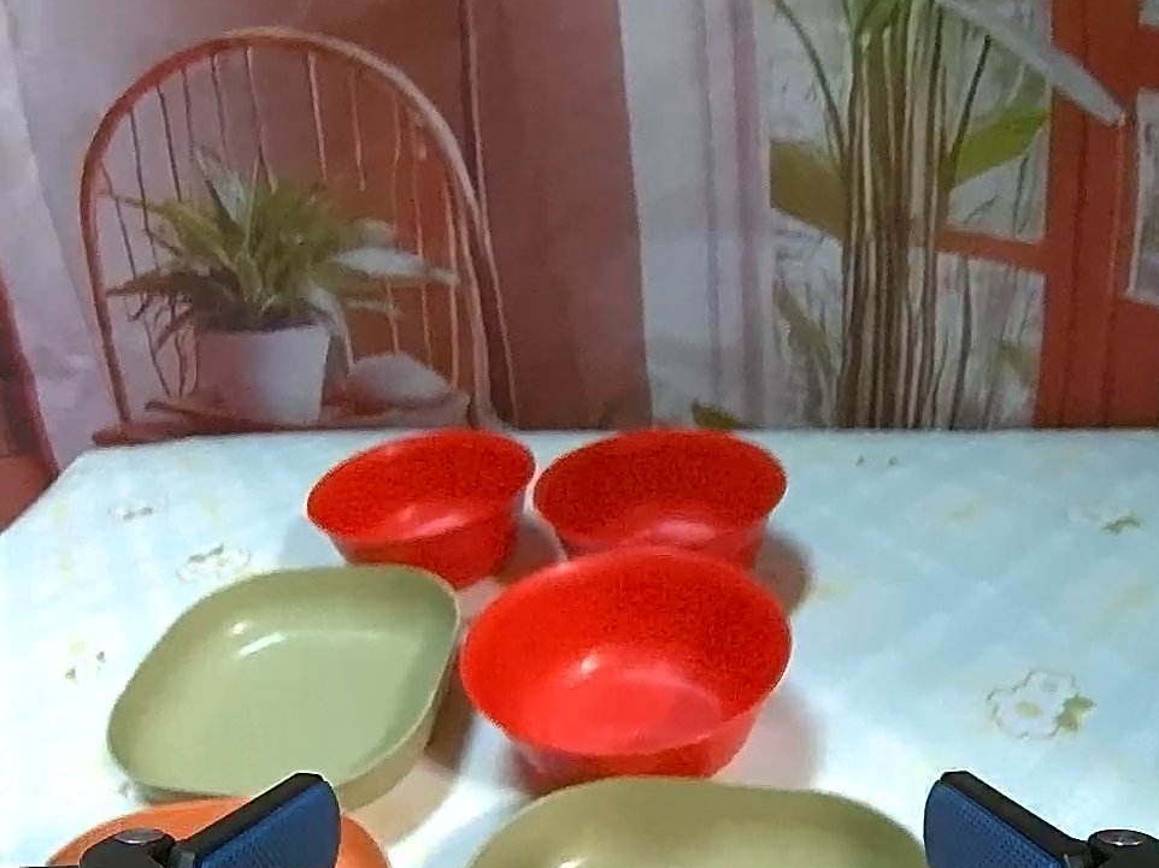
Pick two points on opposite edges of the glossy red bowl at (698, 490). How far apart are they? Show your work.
Real size ≈ 11.4 cm
Edges: (534, 485), (780, 501)
Size in the image = √((780 - 534)² + (501 - 485)²) = 247 px
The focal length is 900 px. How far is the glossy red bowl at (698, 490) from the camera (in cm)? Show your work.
Depth = focal length · real size / size in the image = 900 · 11.4 / 247 = 41.5 cm
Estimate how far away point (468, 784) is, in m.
0.327
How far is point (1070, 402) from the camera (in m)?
0.575
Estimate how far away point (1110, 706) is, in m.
0.325
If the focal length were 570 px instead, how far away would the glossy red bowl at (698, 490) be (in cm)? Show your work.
Depth = focal length · real size / size in the image = 570 · 11.4 / 247 = 26.3 cm
